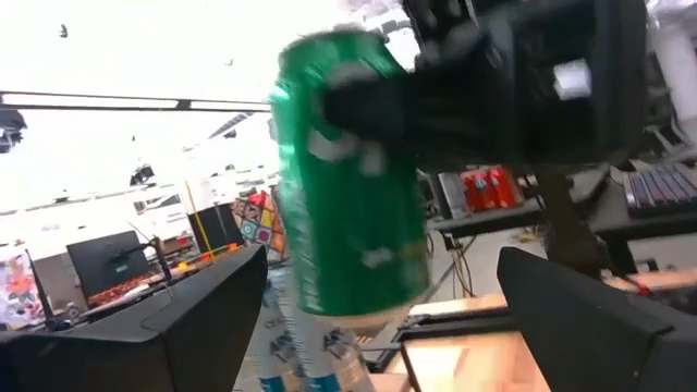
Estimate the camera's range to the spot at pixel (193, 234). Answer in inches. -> 188.5 inches.
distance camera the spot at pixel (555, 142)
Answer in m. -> 0.132 metres.
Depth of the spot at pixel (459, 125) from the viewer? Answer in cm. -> 13.9 centimetres.
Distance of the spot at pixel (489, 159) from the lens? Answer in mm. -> 138 millimetres.
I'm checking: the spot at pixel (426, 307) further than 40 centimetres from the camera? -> Yes.
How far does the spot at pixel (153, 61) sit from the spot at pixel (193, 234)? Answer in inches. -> 91.8 inches.
